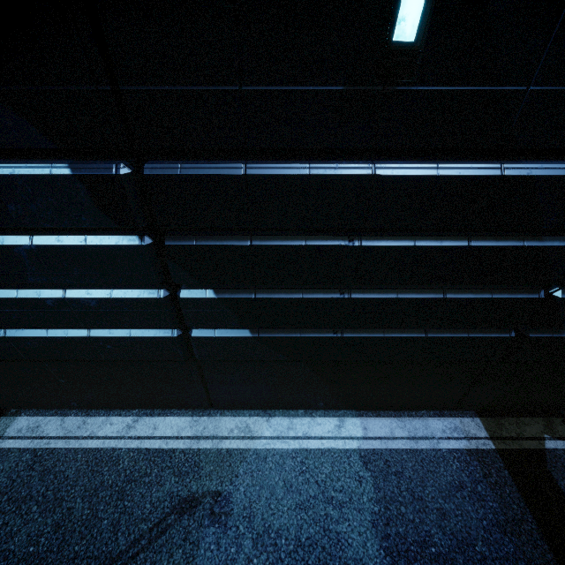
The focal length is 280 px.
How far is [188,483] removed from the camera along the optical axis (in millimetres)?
5852

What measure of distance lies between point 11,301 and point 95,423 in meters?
3.86

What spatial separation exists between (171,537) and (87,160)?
6.42 m

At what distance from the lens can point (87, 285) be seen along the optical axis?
4.54 metres

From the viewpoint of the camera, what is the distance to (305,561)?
16.2 feet

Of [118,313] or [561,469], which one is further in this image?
[561,469]

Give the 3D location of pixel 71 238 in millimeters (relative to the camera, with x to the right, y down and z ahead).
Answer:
(-2887, -599, 3873)

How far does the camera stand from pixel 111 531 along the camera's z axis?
5262 mm

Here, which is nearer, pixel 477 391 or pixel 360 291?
pixel 360 291

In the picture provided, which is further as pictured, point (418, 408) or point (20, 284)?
point (418, 408)

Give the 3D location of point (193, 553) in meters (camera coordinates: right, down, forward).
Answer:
(-1.58, 4.82, 5.02)

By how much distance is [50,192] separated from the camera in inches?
134

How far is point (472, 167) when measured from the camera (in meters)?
3.29

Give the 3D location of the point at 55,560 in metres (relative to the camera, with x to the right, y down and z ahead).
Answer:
(-3.99, 4.87, 4.95)

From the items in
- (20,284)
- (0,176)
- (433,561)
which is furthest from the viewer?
(433,561)

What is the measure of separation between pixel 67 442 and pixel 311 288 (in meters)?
6.76

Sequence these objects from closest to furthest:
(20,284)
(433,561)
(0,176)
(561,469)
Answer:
(0,176) < (20,284) < (433,561) < (561,469)

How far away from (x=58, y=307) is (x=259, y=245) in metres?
3.53

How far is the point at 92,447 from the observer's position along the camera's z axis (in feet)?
21.0

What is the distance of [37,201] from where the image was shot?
11.4ft

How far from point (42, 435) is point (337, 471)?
6809 millimetres

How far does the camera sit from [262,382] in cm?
629

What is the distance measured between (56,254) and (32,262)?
0.43 metres
